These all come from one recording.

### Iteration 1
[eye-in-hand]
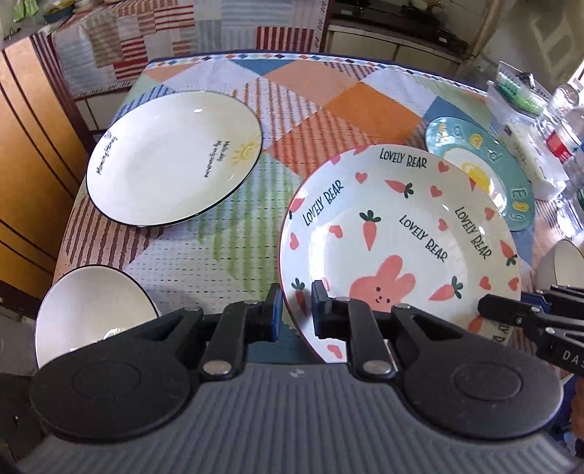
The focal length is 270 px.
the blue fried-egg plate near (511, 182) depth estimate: 31.9 cm
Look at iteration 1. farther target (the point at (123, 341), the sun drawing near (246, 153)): The sun drawing near (246, 153)

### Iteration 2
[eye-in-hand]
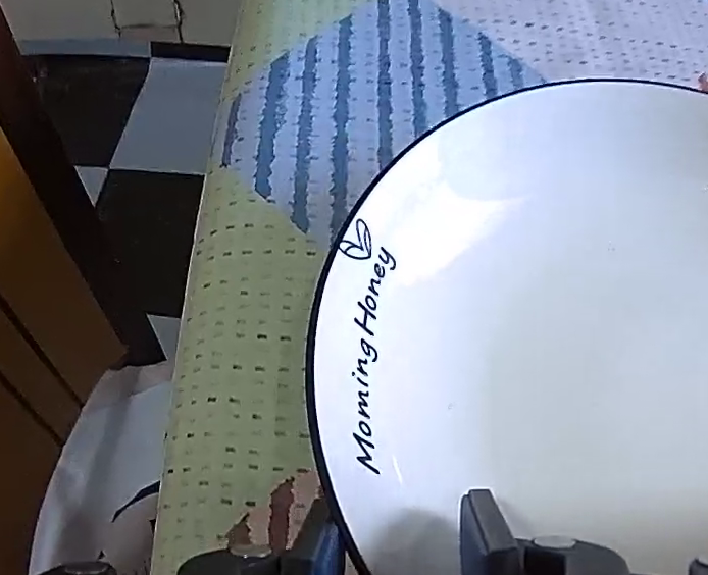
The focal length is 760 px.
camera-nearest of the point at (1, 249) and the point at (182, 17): The point at (1, 249)
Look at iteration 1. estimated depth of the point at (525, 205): 28.6 cm
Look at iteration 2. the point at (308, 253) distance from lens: 24.5 cm

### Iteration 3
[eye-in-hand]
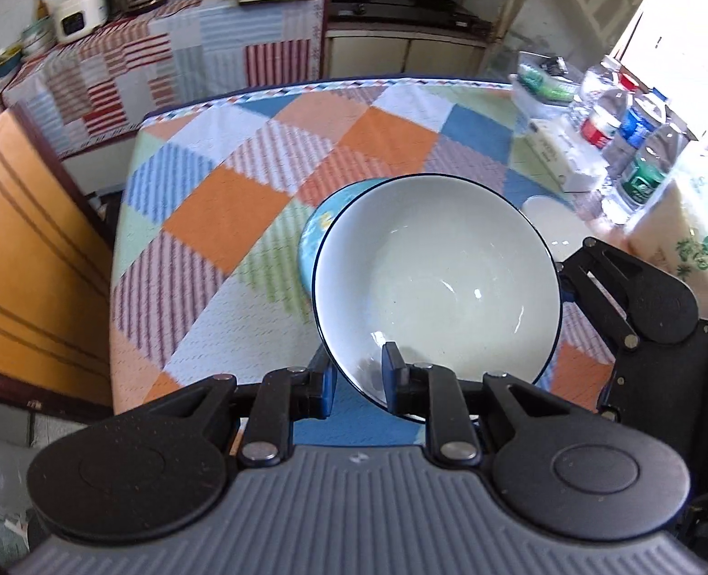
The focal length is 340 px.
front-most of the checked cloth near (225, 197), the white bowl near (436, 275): The white bowl
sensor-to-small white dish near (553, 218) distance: 35.8 cm
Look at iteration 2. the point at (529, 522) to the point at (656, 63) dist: 22.2 cm
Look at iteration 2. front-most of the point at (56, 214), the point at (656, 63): The point at (656, 63)
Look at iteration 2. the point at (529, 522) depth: 17.2 cm
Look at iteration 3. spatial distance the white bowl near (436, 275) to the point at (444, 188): 4.4 cm
